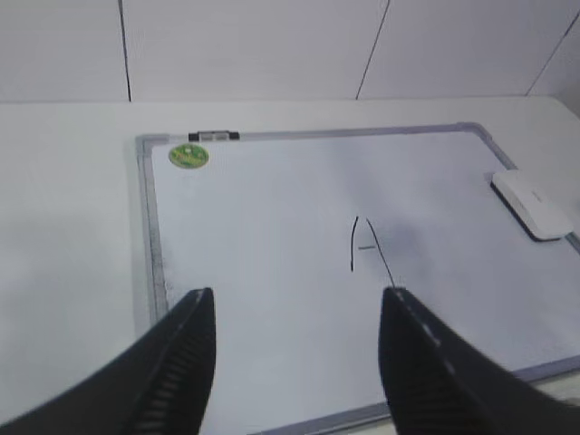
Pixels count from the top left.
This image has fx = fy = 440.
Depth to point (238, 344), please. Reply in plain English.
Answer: 45.0 cm from the camera.
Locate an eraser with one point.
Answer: (535, 204)
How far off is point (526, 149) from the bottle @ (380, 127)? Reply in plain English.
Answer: There isn't a bottle in this view.
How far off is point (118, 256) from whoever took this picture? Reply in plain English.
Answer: 50.5 cm or so.
